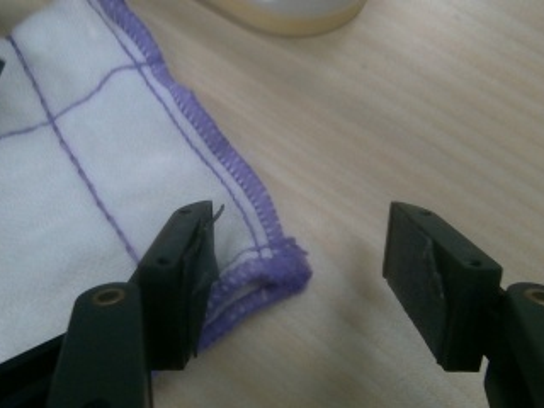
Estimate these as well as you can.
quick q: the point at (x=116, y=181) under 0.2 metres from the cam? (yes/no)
yes
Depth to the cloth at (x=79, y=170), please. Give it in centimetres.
The camera is 10.0 centimetres from the cloth at (x=79, y=170).
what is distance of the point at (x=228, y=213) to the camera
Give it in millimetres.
Its depth is about 98 millimetres.
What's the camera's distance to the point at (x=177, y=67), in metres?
0.143 metres or so.
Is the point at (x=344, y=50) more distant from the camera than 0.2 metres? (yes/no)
no
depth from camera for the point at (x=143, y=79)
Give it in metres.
0.115 metres or so.
